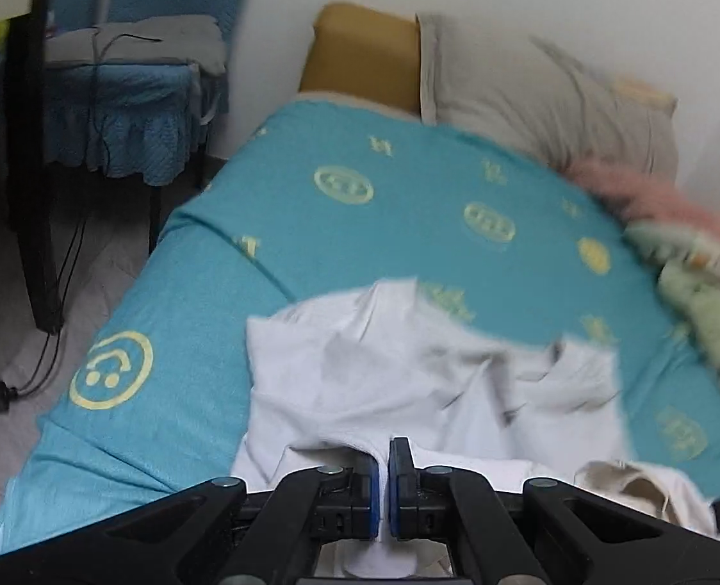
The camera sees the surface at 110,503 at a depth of 0.215 metres.
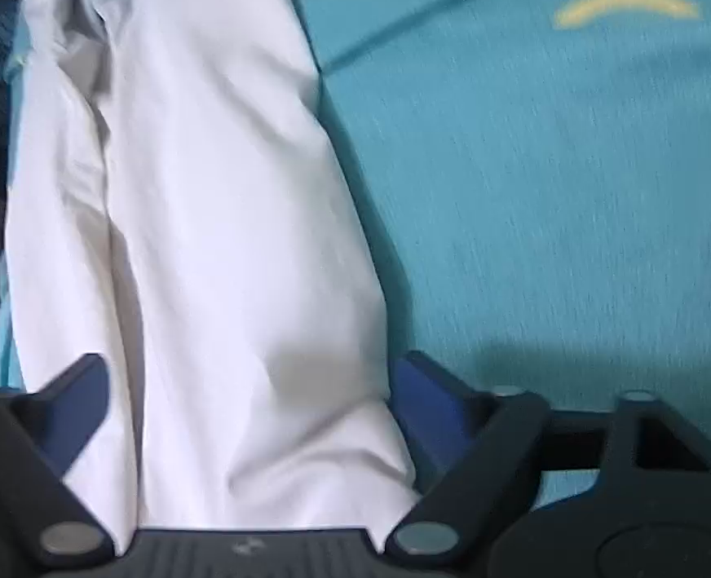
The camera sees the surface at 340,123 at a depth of 0.239 metres.
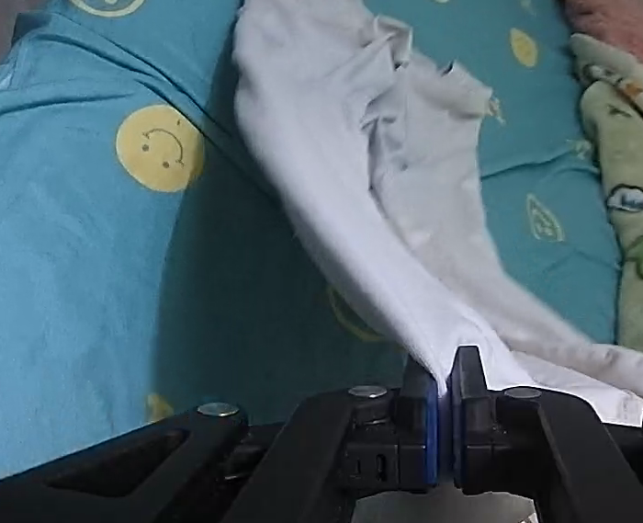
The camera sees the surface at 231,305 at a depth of 0.472 metres.
